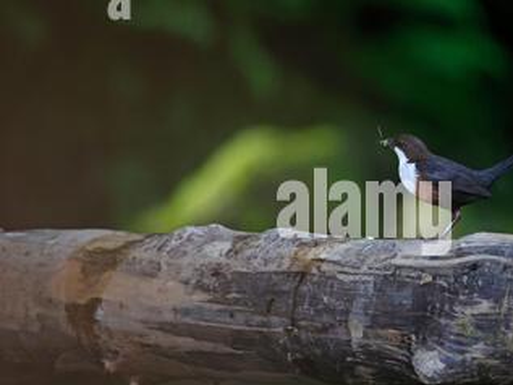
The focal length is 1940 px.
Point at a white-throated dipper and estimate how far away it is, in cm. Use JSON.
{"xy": [442, 170], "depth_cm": 244.0}
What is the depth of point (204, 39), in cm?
279.0
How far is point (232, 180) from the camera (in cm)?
274.6
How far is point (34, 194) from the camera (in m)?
2.742
